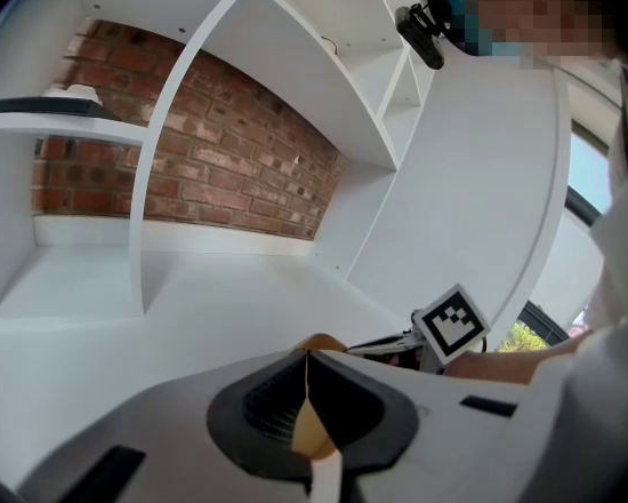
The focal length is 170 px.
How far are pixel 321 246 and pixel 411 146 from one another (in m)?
0.585

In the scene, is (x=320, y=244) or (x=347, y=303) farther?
(x=320, y=244)

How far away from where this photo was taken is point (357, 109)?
0.360 meters

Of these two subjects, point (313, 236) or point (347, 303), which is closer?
point (347, 303)

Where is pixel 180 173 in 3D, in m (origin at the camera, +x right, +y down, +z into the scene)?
(-0.360, -0.223, 0.380)

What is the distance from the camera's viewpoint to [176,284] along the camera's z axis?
28.7 centimetres

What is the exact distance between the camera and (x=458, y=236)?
1.700ft

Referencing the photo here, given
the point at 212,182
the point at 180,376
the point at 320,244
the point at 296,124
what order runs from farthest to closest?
the point at 320,244, the point at 296,124, the point at 212,182, the point at 180,376

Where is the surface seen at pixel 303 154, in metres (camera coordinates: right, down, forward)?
(-0.041, -0.400, 0.668)

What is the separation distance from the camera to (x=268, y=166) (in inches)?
22.92

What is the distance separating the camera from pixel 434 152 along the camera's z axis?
556mm

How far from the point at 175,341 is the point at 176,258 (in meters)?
0.252

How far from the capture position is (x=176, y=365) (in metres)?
0.157

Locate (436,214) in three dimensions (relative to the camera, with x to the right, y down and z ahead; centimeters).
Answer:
(44.8, -14.0, 56.1)

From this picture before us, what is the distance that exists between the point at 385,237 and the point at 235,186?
1.909 ft

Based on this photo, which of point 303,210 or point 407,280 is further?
point 303,210

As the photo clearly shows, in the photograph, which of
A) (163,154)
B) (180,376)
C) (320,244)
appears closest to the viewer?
(180,376)

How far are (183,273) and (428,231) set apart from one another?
76.7cm

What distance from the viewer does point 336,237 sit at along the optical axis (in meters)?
0.783

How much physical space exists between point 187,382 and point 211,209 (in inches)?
22.11

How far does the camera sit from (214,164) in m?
0.440

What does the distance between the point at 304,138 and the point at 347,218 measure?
37.9 cm

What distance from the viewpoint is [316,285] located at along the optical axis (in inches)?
23.11
